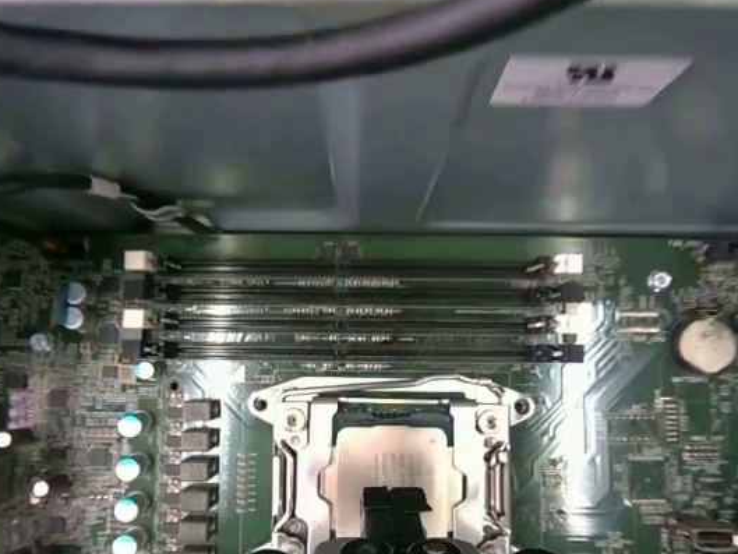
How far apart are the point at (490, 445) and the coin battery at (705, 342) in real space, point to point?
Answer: 8.6cm.
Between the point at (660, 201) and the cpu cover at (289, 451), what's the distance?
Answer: 14.6cm.
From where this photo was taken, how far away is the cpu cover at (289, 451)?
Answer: 19.1cm.
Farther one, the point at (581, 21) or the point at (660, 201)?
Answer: The point at (660, 201).
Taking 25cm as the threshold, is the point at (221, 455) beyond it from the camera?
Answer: No.
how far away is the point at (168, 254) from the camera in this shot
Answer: 20.3cm.
